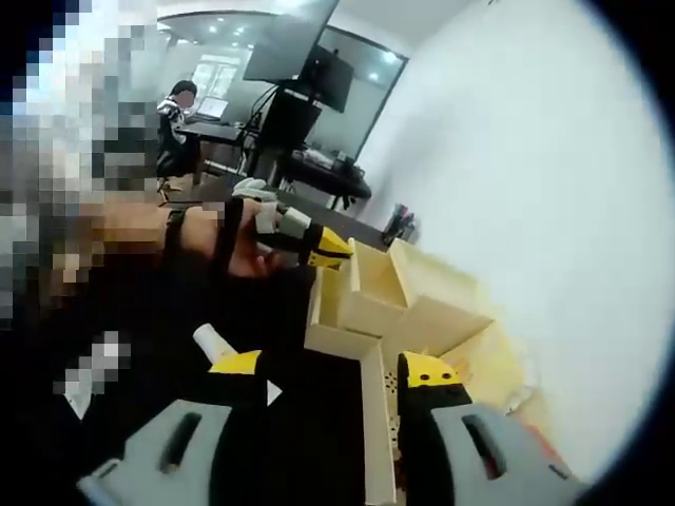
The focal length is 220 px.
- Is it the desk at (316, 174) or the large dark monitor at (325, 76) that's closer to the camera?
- The large dark monitor is in front.
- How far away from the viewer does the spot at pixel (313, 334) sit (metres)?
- That's 0.267 m.
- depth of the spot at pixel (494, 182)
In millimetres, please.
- 437 mm.
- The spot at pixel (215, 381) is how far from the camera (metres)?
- Estimated at 0.074 m.
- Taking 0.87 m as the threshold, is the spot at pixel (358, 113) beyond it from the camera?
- Yes
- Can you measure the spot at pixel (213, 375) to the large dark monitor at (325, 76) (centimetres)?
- About 133.0 cm.
